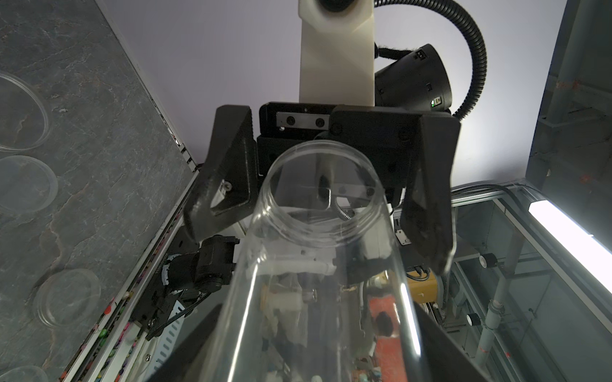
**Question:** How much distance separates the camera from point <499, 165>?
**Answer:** 71.1 cm

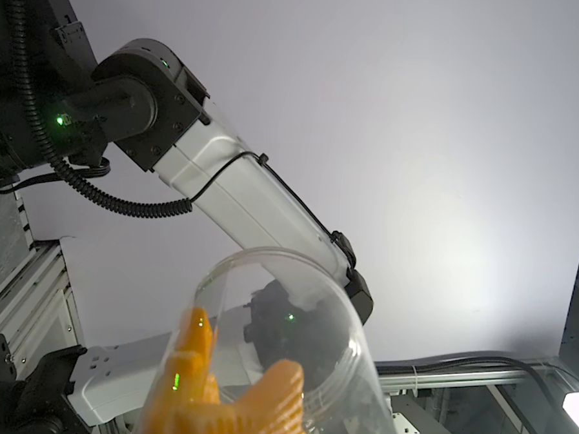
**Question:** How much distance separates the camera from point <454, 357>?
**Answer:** 85.0 cm

